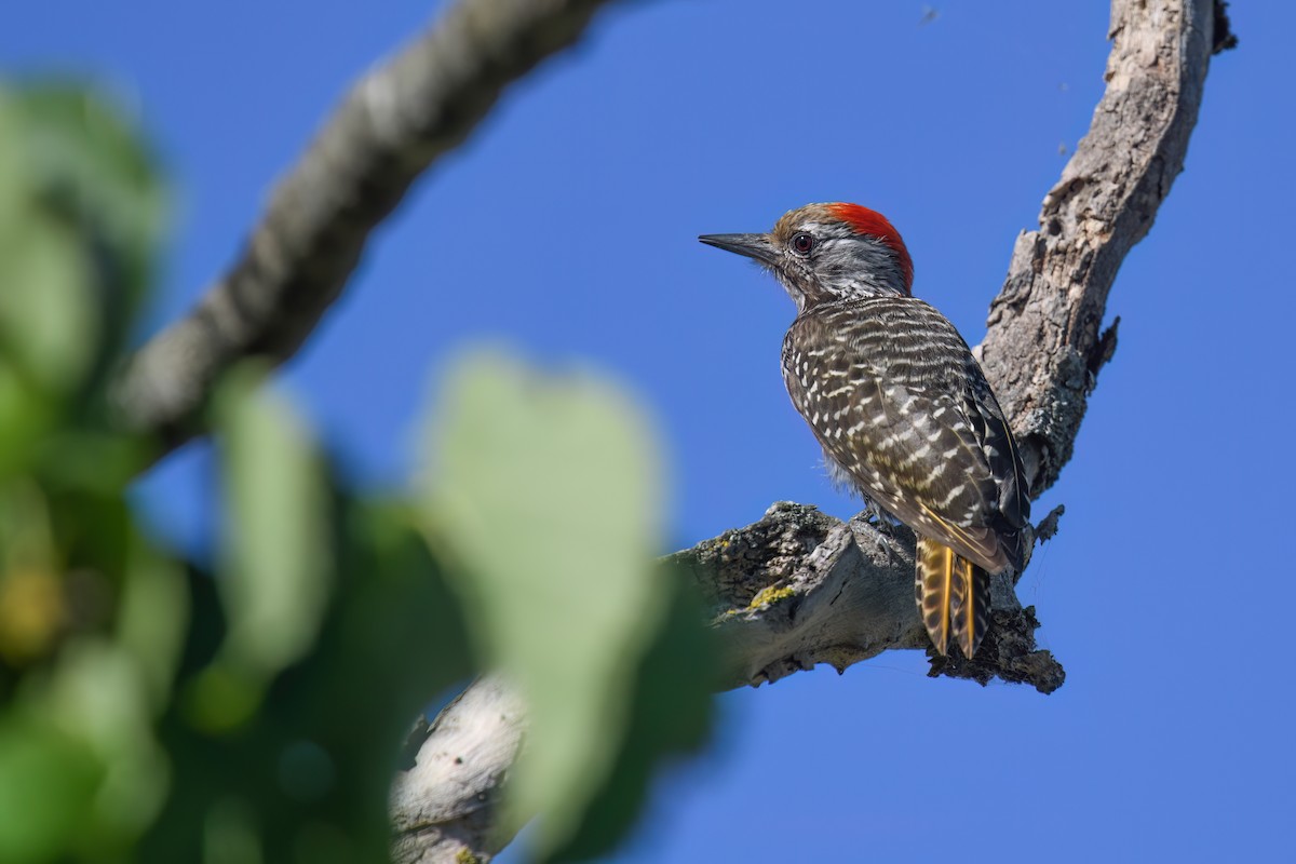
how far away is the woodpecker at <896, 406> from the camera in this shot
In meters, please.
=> 0.583 meters.
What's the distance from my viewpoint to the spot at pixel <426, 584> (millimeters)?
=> 233 millimeters.
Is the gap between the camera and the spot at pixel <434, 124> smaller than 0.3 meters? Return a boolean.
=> True
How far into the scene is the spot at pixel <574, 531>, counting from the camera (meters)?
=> 0.230 meters.
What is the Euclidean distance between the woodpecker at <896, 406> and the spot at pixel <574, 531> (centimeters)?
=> 36.3 centimeters.
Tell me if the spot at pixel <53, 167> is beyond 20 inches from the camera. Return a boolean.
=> False
